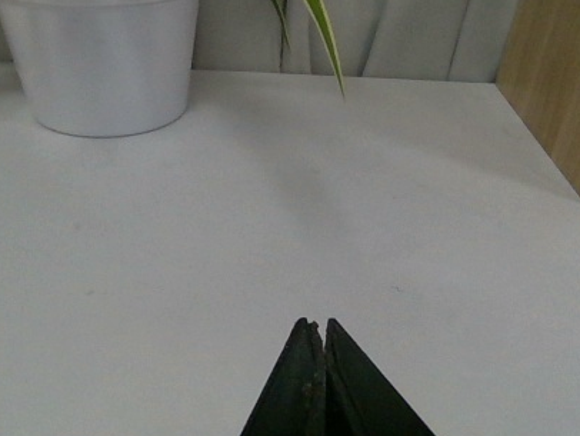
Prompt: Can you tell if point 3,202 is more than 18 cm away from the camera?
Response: Yes

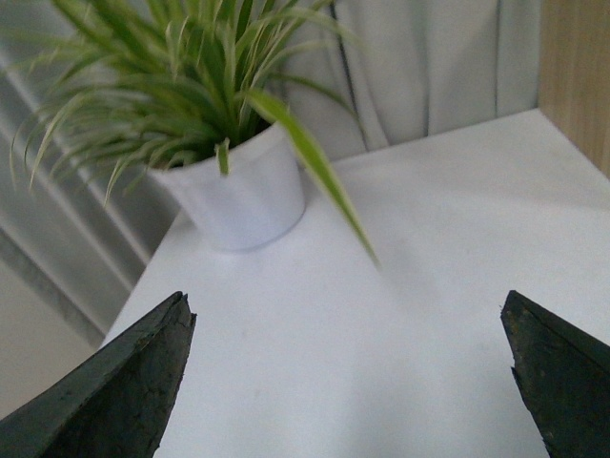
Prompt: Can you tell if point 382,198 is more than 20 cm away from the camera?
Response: Yes

